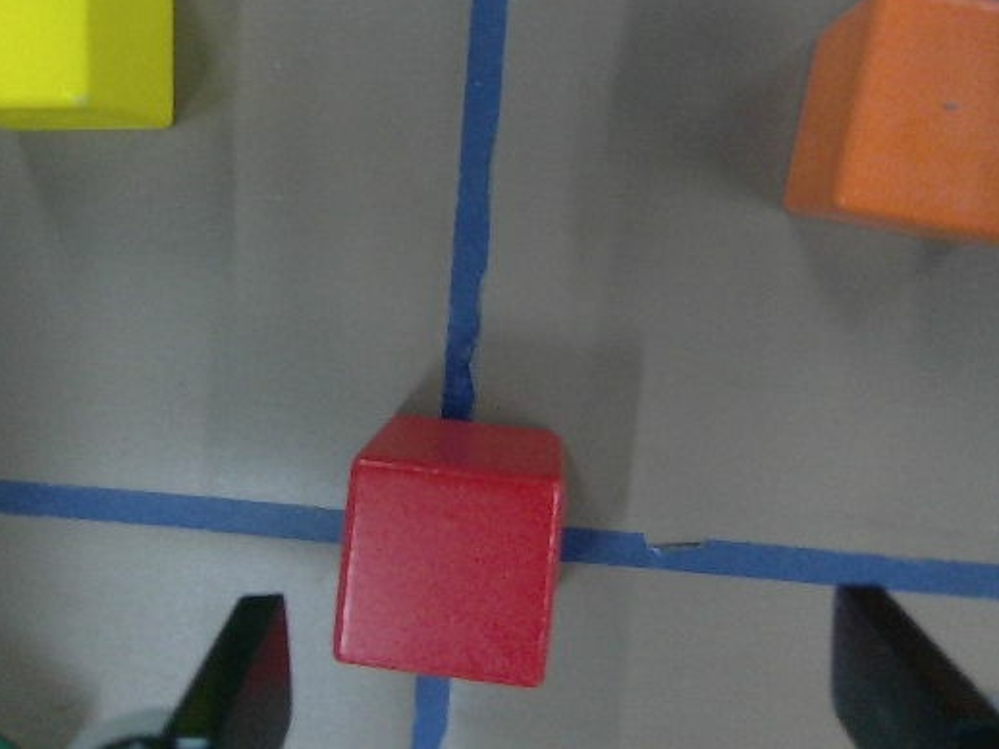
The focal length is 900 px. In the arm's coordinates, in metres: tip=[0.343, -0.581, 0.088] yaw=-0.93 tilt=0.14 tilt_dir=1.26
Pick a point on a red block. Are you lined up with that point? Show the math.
Red block: pixel (450, 572)
Spot straight below the gripper: (556, 542)
Gap right in the picture ≈ -0.025 m
Gap up in the picture ≈ -0.006 m
Picture right, in the arm's axes = (cos(yaw), sin(yaw)) = (cos(-0.93), sin(-0.93)) = (0.598, -0.802)
Picture up, in the arm's axes = (-sin(yaw), cos(yaw)) = (0.802, 0.598)
Move = gap right × picture right + gap up × picture up = -0.025 × (0.598, -0.802) + (-0.006) × (0.802, 0.598) = (-0.020, 0.016) m
Goal = tip + move = (0.343, -0.581) + (-0.020, 0.016) = (0.323, -0.565) m
Length of the move = √((-0.020)² + 0.016²) = 0.026 m
Lined up (within 0.02 m)? 0.026 ≥ 0.02, so no
